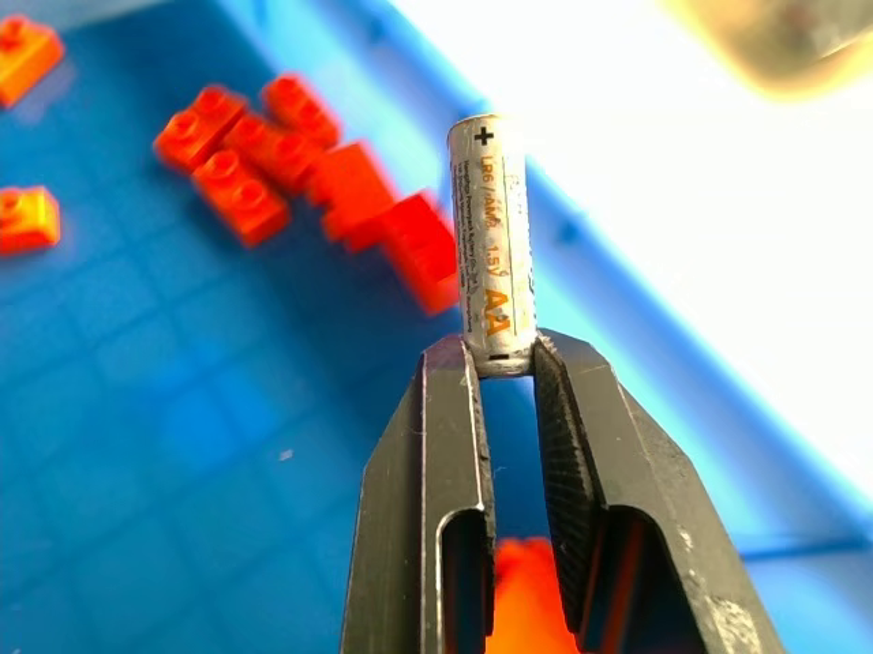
- how long the battery is in cm? Round it.
- roughly 5cm
- Distance of the battery from the lens in cm? Round it.
- roughly 9cm
